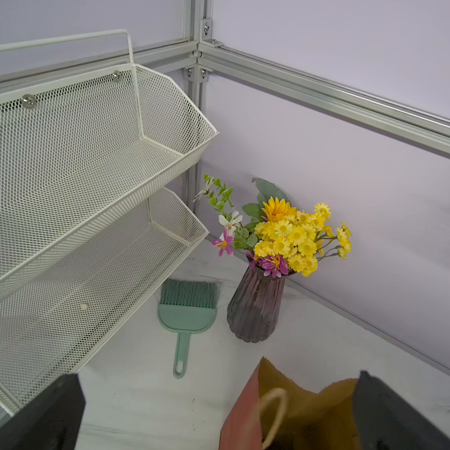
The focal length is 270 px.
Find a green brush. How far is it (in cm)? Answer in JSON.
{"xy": [190, 298], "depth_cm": 58.7}
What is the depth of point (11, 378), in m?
0.342
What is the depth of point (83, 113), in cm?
33.1
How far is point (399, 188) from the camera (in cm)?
44.0
